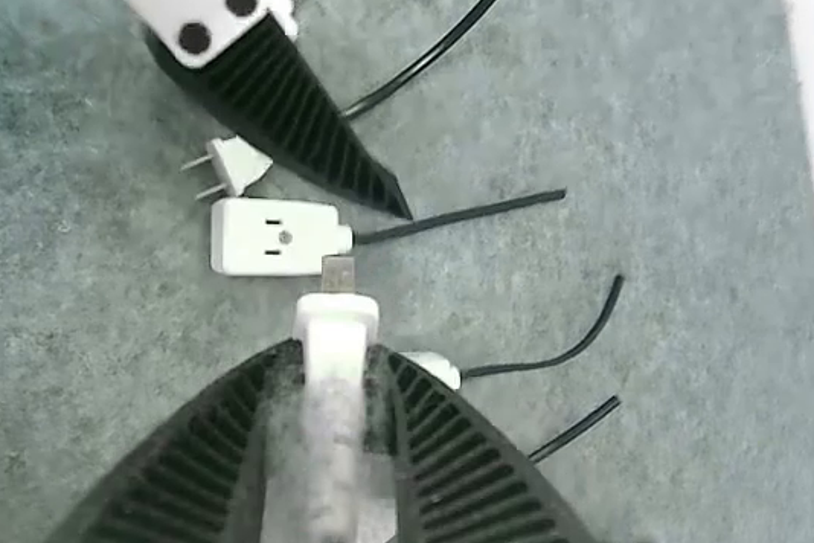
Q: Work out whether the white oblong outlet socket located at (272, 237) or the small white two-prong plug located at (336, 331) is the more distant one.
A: The white oblong outlet socket.
